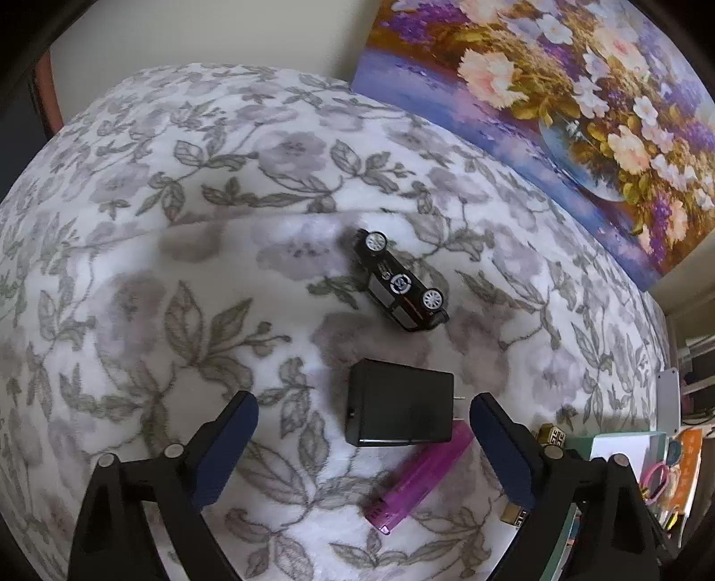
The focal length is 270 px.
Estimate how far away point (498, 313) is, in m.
0.19
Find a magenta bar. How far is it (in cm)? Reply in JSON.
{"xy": [420, 473], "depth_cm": 13.0}
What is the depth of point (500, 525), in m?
0.13
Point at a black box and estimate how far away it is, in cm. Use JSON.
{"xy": [396, 404], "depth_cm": 12.2}
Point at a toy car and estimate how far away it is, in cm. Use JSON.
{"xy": [415, 305], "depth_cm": 14.4}
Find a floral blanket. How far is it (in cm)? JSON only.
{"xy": [177, 259], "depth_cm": 14.5}
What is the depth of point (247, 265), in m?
0.16
